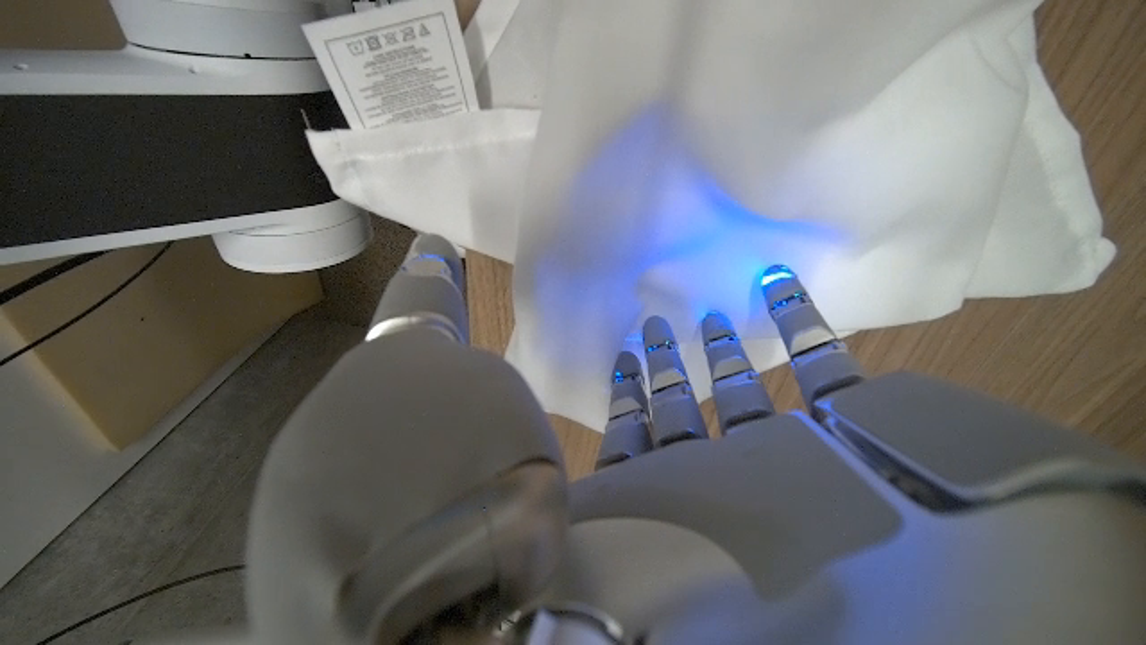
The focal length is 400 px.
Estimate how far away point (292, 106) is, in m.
0.346
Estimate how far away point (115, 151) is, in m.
0.301
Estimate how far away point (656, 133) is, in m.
0.129
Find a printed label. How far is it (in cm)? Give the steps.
Pixel: (389, 65)
Edge pixels: (327, 82), (465, 48)
Size in pixels = sqrt((465 - 327)^2 + (82 - 48)^2) = 142 px
Real size ≈ 5.0 cm
Distance from the camera = focal length * real size / size in pixels = 400 * 5.0 / 142 = 14.1 cm
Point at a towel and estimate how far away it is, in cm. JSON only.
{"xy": [770, 162], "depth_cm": 14.0}
